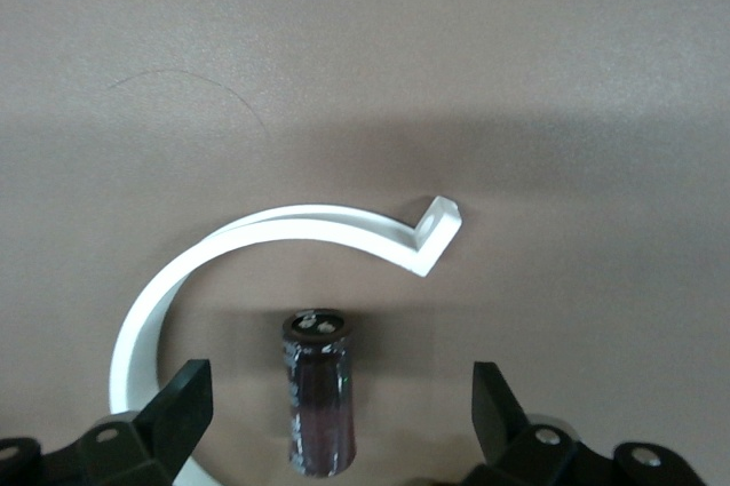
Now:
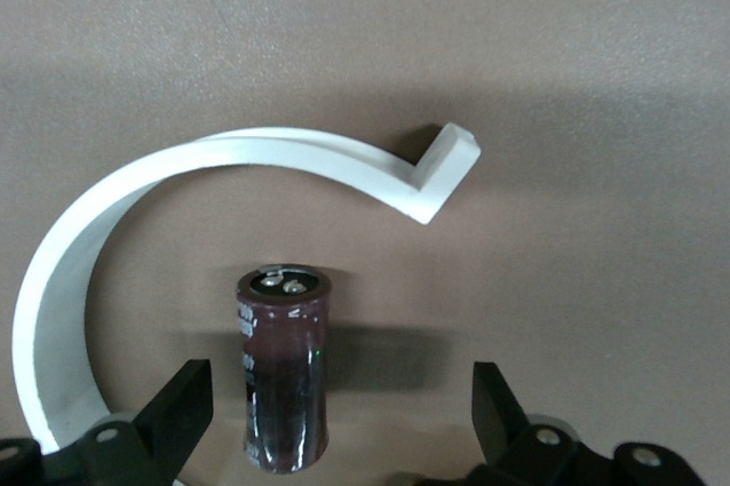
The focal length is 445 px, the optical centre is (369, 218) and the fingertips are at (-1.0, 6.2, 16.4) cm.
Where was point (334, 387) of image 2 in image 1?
[360, 406]
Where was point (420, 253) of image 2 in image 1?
[423, 295]
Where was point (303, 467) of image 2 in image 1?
[337, 472]
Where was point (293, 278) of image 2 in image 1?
[324, 320]
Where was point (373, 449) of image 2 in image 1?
[394, 458]
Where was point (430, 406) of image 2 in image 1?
[439, 421]
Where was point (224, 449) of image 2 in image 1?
[271, 462]
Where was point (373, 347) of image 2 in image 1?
[390, 373]
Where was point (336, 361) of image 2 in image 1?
[360, 386]
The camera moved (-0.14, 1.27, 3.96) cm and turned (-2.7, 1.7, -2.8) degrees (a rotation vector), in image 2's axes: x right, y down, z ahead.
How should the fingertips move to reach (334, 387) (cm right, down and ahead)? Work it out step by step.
Same point in image 1: (360, 406)
Lens distortion: small
Corrected for the turn = (360, 406) rotated by (2.7, -1.7, 2.8) degrees = (339, 381)
Parallax in y = 381 − 387 = -6 px, too small to triangulate
Estimated depth ≈ 16.5 cm
Right of the camera = (x − centre x) × depth ÷ focal length = (334 − 369) × 16.5 ÷ 445 = -1.3 cm
Down from the camera = (y − centre y) × depth ÷ focal length = (387 − 218) × 16.5 ÷ 445 = 6.3 cm
Offset = (right, down, depth) − fingertips = (-1.3, 6.3, 16.5) − (-1.0, 6.2, 16.4) = (-0.3, 0.1, 0.1) cm
Between the fingers? yes
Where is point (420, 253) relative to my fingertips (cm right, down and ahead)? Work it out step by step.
Same point in image 1: (423, 295)
Lens distortion: small
Corrected for the turn = (423, 295) rotated by (2.7, -1.7, 2.8) degrees = (406, 276)
Parallax in y = 276 − 253 = 23 px
Pixels from centre = 276 − 218 = 58 px
Depth = (focal length × move down − pixels from centre × move ahead) ÷ parallax = (445 × 1.27 − 58 × 3.96) ÷ 23 = (565.15 − 229.68) ÷ 23 = 335.47 ÷ 23 = 14.6 cm
Right of the camera = (x − centre x) × depth ÷ focal length = (420 − 369) × 14.6 ÷ 445 = 1.7 cm
Down from the camera = (y − centre y) × depth ÷ focal length = (253 − 218) × 14.6 ÷ 445 = 1.1 cm
Offset = (right, down, depth) − fingertips = (1.7, 1.1, 14.6) − (-1.0, 6.2, 16.4) = (2.7, -5.1, -1.8) cm
Between the fingers? no
